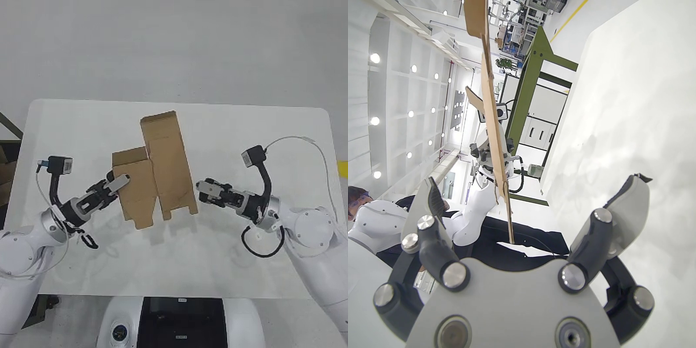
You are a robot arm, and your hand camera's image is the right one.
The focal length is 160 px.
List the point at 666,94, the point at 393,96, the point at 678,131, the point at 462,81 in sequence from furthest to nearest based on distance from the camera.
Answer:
the point at 462,81 > the point at 393,96 > the point at 666,94 > the point at 678,131

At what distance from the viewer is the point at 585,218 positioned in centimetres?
38.0

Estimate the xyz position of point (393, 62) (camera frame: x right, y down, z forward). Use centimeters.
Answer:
(-409.4, -352.9, 447.8)

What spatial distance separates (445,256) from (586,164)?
0.403 m

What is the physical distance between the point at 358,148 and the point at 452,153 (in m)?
3.024

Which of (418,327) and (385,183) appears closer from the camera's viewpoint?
(418,327)

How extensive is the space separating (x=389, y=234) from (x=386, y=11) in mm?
6616

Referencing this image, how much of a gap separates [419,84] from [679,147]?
7.670m

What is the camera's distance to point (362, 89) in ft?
12.388

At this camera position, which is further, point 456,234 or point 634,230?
point 456,234

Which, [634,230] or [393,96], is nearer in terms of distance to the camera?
[634,230]

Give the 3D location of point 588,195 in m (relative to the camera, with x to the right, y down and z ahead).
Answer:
(0.156, 0.051, 0.385)

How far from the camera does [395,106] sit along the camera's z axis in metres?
4.877

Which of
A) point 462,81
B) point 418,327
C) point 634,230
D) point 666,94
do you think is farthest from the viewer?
point 462,81

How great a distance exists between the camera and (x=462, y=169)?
256.65 inches

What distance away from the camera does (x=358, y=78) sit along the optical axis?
11.823 feet

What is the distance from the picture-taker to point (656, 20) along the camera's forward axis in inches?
9.47

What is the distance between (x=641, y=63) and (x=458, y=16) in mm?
8262

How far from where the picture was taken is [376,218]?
396 millimetres

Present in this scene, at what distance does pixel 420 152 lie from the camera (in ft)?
20.672

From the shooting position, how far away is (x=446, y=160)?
6536mm

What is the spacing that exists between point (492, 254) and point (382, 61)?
639.8 centimetres

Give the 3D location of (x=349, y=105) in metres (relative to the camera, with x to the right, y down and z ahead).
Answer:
(-4.408, -1.756, 3.536)
